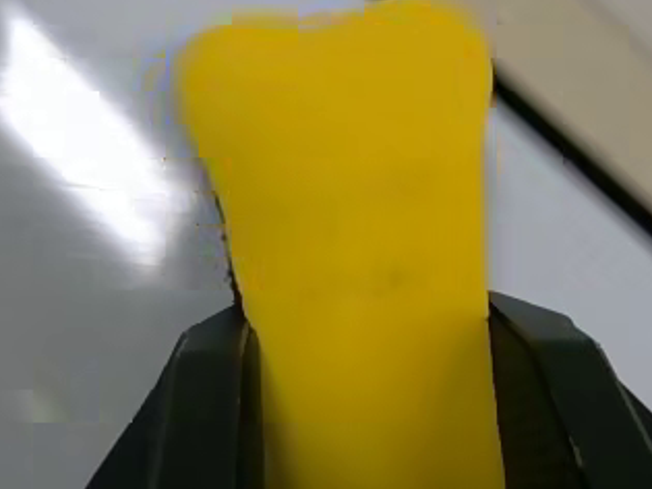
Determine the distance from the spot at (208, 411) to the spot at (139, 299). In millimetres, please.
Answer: 45 millimetres
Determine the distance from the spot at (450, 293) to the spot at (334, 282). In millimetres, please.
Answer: 13 millimetres
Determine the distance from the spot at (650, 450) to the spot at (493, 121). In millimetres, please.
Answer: 62 millimetres
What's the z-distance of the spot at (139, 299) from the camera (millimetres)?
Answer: 115 millimetres
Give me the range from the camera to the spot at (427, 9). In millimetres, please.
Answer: 98 millimetres
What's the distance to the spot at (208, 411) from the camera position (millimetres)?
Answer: 73 millimetres
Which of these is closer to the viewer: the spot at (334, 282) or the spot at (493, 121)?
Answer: the spot at (334, 282)
